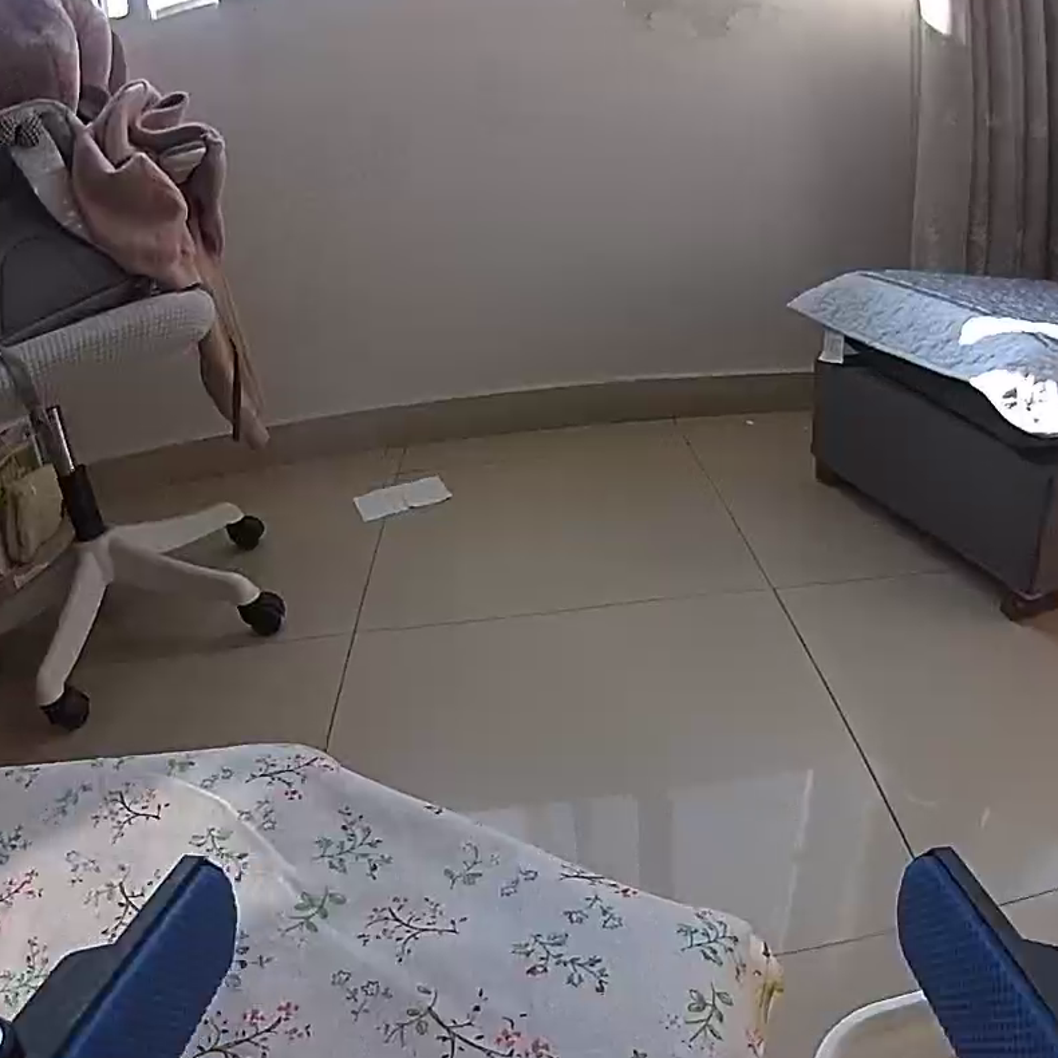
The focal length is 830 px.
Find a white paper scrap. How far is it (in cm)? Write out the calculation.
Pixel: (409, 496)
Edges: (359, 509), (445, 486)
Size in pixels = √((445 - 359)² + (509 - 486)²) = 89 px
True size ≈ 16.8 cm
Depth = focal length · true size / size in pixels = 830 · 16.8 / 89 = 156.7 cm
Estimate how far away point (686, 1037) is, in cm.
32.1
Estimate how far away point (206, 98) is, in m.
1.312
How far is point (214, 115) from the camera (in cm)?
133.7
